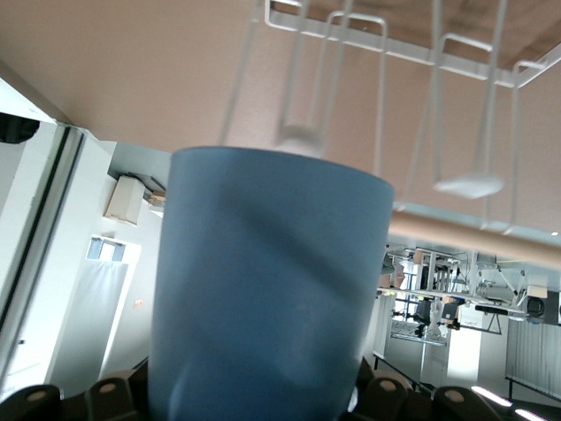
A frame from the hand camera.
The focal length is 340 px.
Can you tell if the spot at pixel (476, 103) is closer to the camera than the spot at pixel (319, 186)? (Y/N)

N

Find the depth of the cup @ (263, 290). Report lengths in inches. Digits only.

4.0

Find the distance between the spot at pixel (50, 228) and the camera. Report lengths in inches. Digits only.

24.2

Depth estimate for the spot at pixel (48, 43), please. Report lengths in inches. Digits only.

15.2

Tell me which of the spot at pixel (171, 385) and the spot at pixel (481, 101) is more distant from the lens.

spot at pixel (481, 101)

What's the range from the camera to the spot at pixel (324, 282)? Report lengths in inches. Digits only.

4.3

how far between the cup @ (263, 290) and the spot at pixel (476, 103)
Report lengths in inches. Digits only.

13.4

